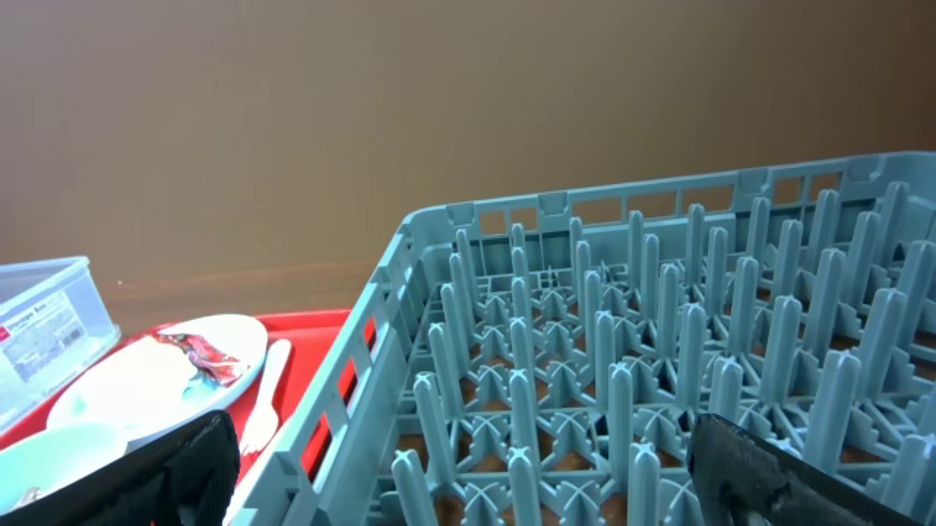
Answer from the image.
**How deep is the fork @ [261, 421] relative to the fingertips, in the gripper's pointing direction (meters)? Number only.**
0.214

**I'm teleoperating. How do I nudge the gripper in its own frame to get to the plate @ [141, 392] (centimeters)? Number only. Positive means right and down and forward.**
-28.7, 20.7, 25.6

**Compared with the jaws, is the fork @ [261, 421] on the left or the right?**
left

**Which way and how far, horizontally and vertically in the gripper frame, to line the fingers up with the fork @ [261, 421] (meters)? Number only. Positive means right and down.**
-0.161, 0.198

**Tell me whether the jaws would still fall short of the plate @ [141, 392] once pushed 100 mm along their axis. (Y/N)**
Y.

